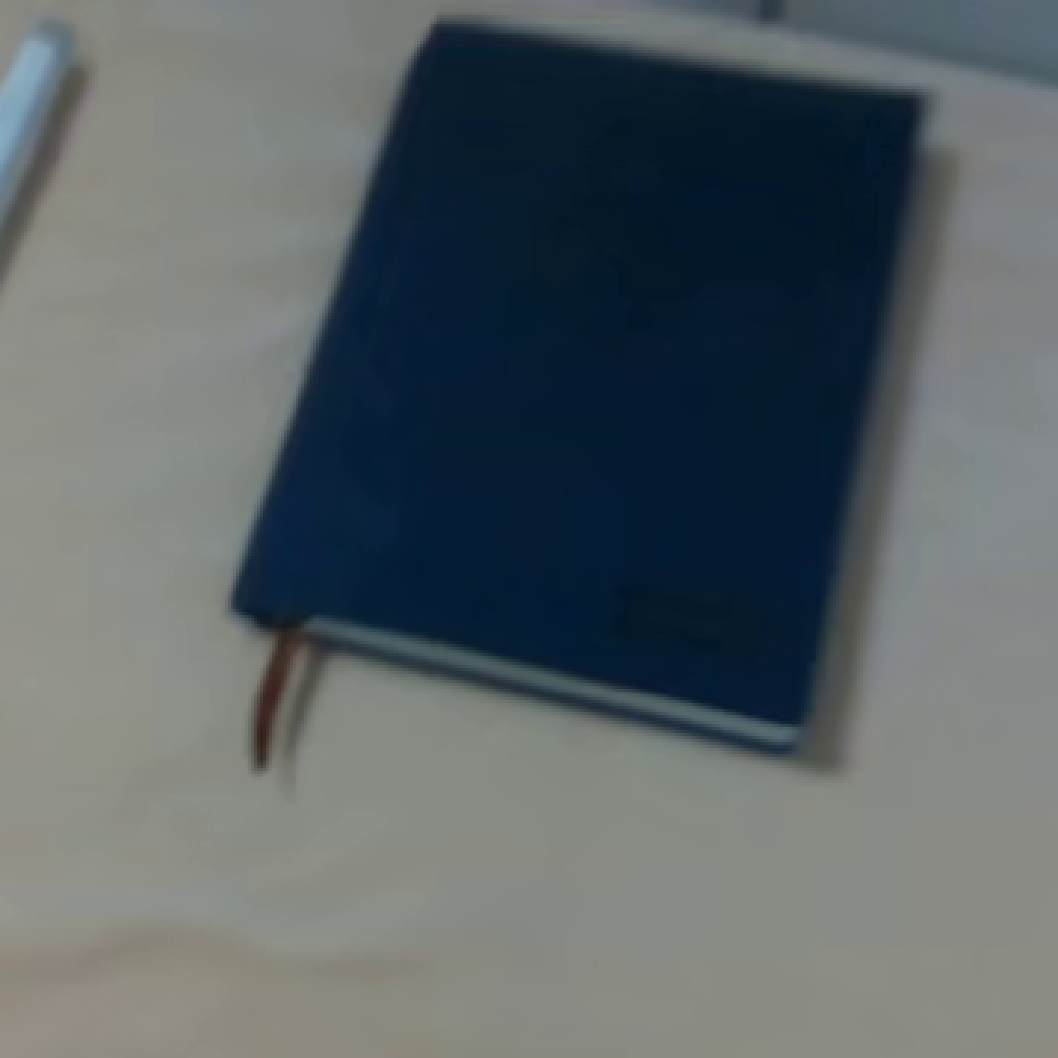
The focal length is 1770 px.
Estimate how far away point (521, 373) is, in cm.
49.9
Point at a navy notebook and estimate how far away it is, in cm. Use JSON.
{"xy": [571, 456], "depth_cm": 48.8}
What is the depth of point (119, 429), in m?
0.516
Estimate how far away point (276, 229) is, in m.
0.540
